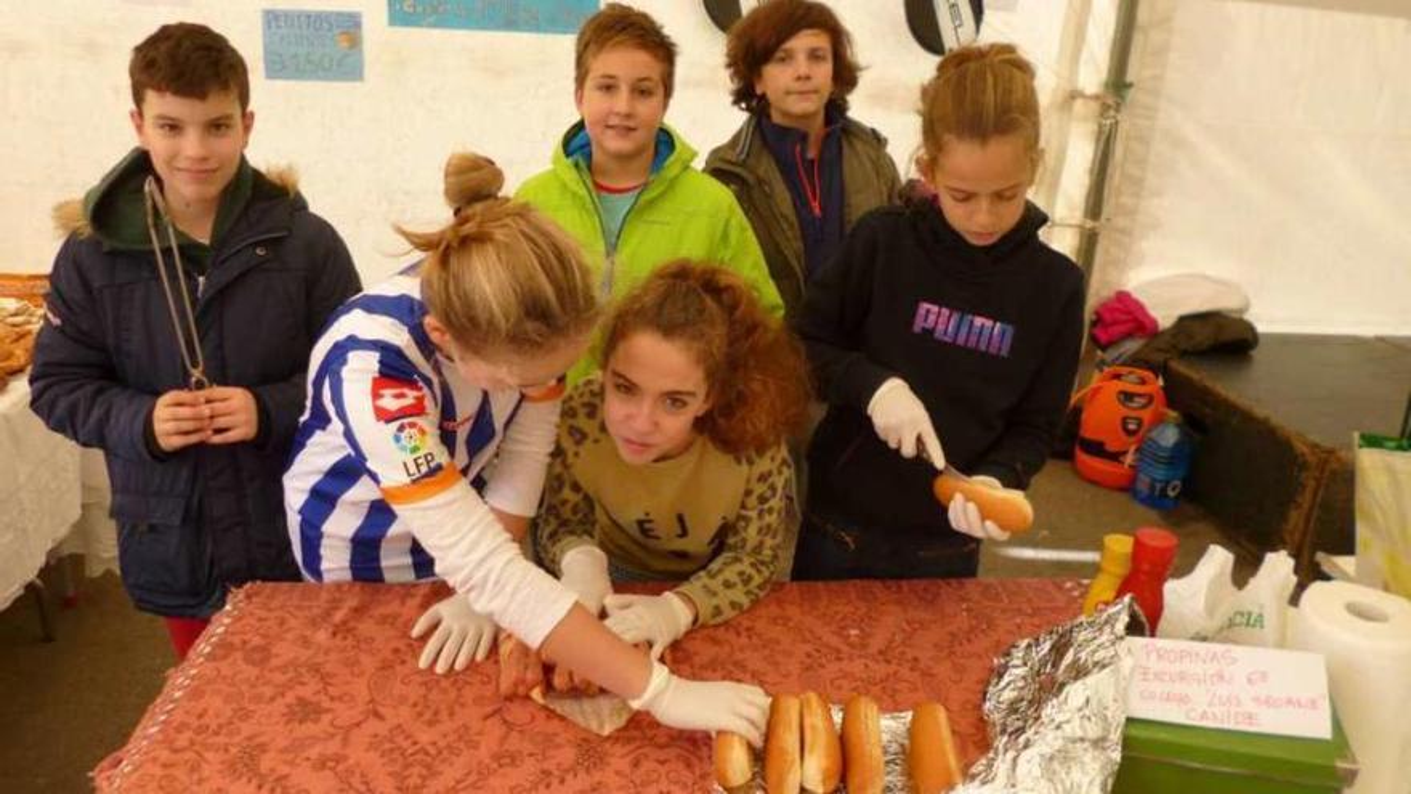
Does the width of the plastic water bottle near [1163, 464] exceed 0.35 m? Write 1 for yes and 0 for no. 0
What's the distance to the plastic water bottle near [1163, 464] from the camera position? 4.2 m
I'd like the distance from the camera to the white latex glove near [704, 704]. 1.7 m
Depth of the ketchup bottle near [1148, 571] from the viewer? 1.8 m
